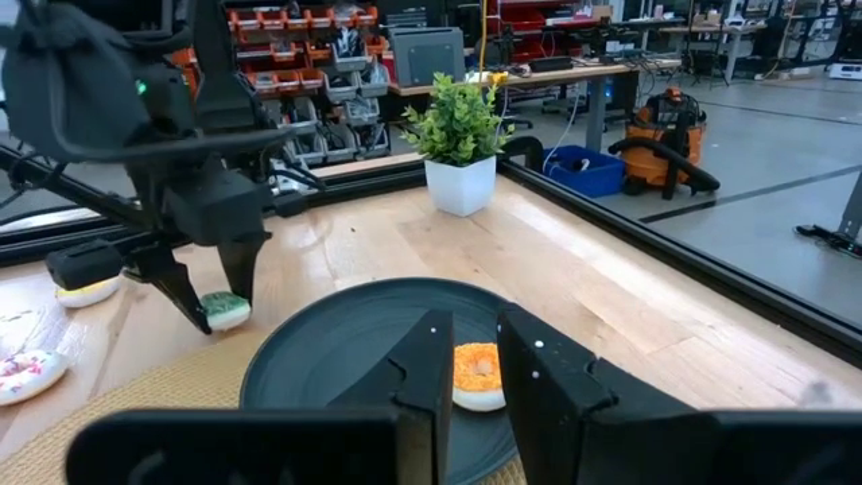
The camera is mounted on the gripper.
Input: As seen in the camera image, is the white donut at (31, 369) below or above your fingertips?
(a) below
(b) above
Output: (a) below
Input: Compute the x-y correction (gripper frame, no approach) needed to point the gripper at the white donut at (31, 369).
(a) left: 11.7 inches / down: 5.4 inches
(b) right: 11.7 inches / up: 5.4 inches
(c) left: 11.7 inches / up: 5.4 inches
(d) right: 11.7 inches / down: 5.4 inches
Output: (a) left: 11.7 inches / down: 5.4 inches
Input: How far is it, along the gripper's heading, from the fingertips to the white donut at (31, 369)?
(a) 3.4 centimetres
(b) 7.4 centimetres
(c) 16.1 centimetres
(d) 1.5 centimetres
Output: (c) 16.1 centimetres
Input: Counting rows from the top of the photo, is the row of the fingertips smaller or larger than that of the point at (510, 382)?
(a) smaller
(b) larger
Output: (a) smaller
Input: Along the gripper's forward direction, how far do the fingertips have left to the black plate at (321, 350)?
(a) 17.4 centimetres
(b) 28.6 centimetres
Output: (a) 17.4 centimetres
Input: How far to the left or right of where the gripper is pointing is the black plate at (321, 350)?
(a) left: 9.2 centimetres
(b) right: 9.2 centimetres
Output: (a) left: 9.2 centimetres
